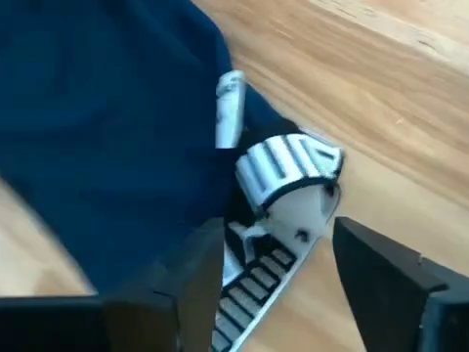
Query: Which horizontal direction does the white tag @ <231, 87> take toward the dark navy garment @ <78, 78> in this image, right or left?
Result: Left
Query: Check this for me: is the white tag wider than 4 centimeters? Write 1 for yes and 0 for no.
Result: 0
